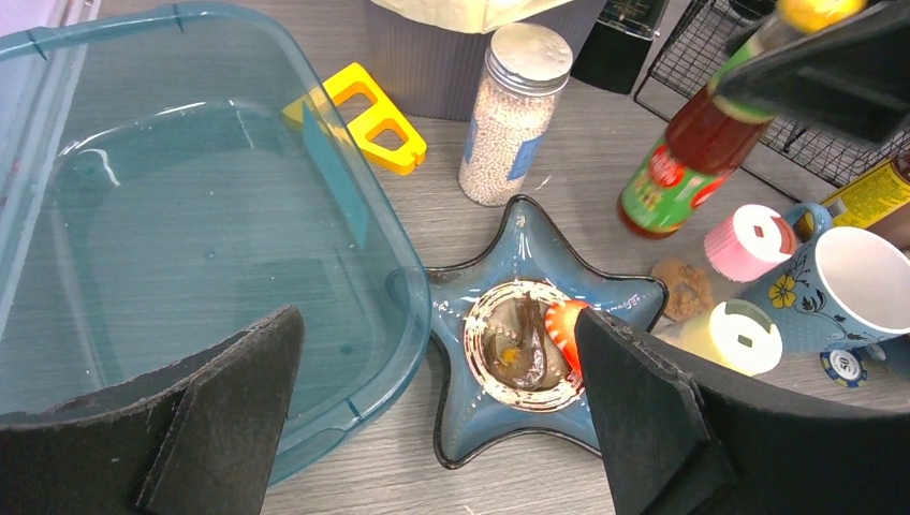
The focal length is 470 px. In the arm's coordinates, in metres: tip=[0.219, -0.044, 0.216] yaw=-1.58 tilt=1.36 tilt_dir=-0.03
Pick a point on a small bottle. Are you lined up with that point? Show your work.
Small bottle: at (529, 53)
Going straight down, the gripper lands at: (410, 419)
Error right in the picture ≈ 0.060 m
Error up in the picture ≈ 0.210 m
Picture right, in the arm's axes = (cos(yaw), sin(yaw)) = (cos(-1.58), sin(-1.58)) = (-0.009, -1.000)
Picture up, in the arm's axes = (-sin(yaw), cos(yaw)) = (1.000, -0.009)
Move = error right × picture right + error up × picture up = 0.060 × (-0.009, -1.000) + 0.210 × (1.000, -0.009) = (0.209, -0.062) m
New position = tip + move = (0.219, -0.044) + (0.209, -0.062) = (0.428, -0.106) m
Length of the move = √(0.209² + (-0.062)²) = 0.218 m
Lined up (within 0.02 m)? 0.218 ≥ 0.02, so no
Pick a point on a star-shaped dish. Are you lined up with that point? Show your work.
Star-shaped dish: at (529, 263)
Going straight down, the gripper lands at: (410, 419)
Error right in the picture ≈ 0.091 m
Error up in the picture ≈ 0.122 m
Picture right, in the arm's axes = (cos(yaw), sin(yaw)) = (cos(-1.58), sin(-1.58)) = (-0.009, -1.000)
Picture up, in the arm's axes = (-sin(yaw), cos(yaw)) = (1.000, -0.009)
Move = error right × picture right + error up × picture up = 0.091 × (-0.009, -1.000) + 0.122 × (1.000, -0.009) = (0.121, -0.092) m
New position = tip + move = (0.219, -0.044) + (0.121, -0.092) = (0.340, -0.136) m
Length of the move = √(0.121² + (-0.092)²) = 0.152 m
Lined up (within 0.02 m)? 0.152 ≥ 0.02, so no
